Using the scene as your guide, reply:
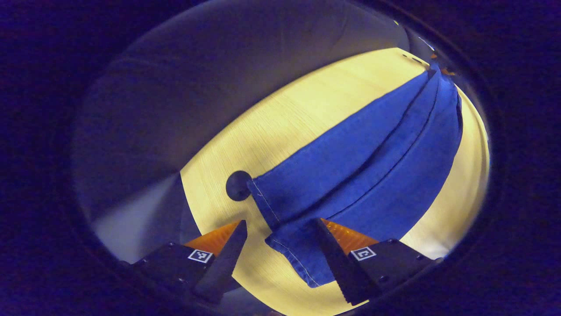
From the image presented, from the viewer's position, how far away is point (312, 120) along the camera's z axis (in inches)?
7.21

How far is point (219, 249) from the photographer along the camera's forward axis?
0.08 m

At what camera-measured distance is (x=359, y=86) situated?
0.587ft

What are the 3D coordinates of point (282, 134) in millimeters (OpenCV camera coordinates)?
(3, -40, 189)

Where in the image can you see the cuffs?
(291, 245)

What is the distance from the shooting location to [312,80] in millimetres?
204

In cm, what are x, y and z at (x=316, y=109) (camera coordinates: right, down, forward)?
(5.3, -8.4, 18.6)

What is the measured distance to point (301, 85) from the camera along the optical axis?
20.6 centimetres

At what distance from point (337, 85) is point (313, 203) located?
0.21 meters

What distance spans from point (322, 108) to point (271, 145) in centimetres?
9.6

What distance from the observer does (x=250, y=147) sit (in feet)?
0.64

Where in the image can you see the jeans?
(372, 162)

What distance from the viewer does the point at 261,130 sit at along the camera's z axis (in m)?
0.20

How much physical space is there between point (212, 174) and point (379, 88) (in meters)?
0.33

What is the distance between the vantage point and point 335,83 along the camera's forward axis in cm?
19.2

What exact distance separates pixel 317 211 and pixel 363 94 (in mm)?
211
